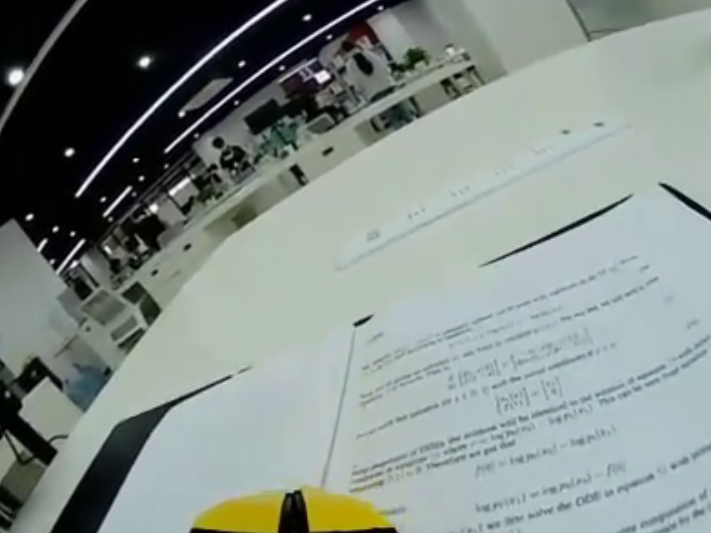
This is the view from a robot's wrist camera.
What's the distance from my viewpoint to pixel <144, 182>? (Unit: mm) Roughly 5035 millimetres from the viewpoint.
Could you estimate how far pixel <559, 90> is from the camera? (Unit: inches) Estimated at 17.6 inches.
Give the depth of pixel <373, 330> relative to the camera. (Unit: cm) 20.1 centimetres, roughly.
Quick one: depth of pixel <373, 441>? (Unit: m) I'd say 0.133 metres.
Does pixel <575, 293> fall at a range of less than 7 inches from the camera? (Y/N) Y
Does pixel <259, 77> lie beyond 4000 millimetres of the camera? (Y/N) Y
